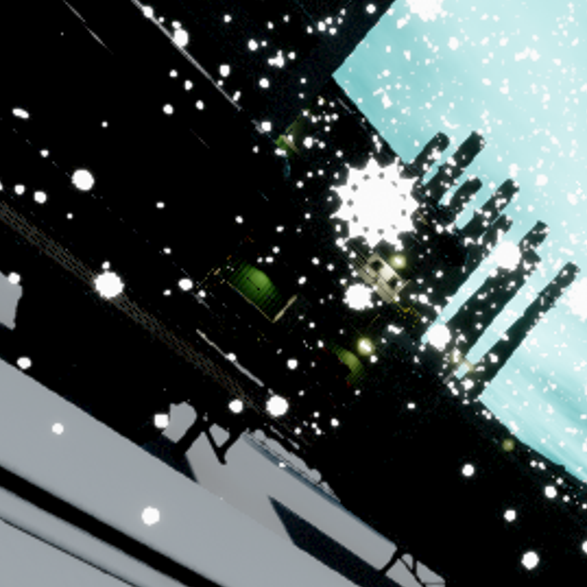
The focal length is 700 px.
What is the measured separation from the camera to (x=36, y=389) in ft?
28.3

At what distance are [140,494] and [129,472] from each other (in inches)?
19.1

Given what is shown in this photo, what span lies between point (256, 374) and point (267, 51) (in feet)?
46.7

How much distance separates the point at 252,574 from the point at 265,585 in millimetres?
200

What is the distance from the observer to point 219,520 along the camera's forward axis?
29.1 feet

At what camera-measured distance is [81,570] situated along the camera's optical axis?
588 centimetres

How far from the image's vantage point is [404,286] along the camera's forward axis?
152ft

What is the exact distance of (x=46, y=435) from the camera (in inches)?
295

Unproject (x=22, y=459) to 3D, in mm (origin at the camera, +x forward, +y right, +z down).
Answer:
(6388, -2366, 1524)

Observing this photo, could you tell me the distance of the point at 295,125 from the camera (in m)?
42.9

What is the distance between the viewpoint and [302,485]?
1763 cm

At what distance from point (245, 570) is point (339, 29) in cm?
2183

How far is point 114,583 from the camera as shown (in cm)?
603

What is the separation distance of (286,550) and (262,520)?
273 centimetres

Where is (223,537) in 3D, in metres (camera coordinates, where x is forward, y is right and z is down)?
(8.34, -0.86, 3.03)

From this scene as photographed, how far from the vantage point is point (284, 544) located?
9.98 meters

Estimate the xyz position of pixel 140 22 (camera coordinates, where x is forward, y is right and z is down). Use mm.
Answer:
(22992, -4133, -7324)
